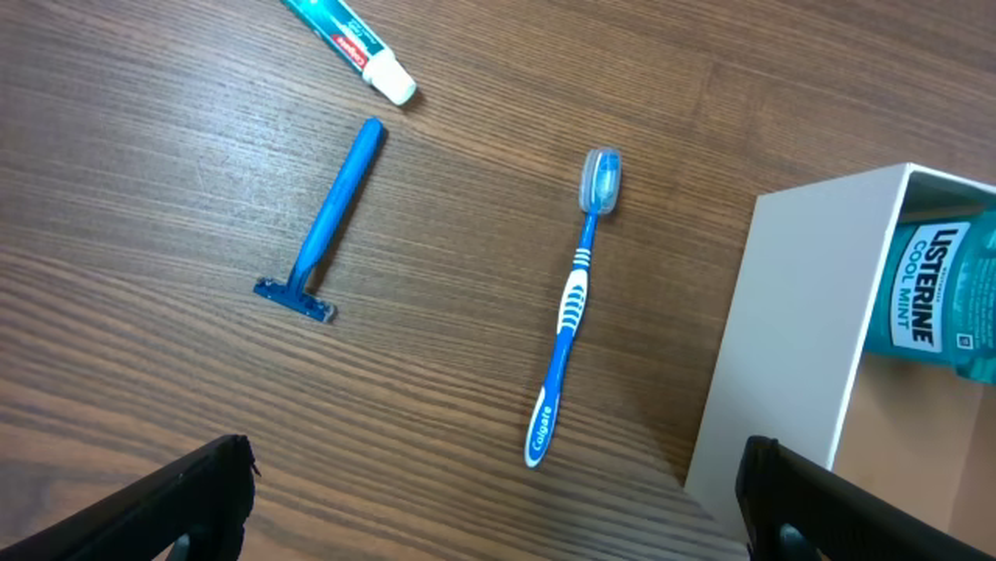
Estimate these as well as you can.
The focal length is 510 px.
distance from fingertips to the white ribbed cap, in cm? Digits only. 23.0
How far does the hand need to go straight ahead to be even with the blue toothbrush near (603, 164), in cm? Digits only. 20.4
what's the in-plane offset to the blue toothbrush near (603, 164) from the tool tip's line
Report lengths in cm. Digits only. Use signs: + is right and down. (+5.7, -0.9)
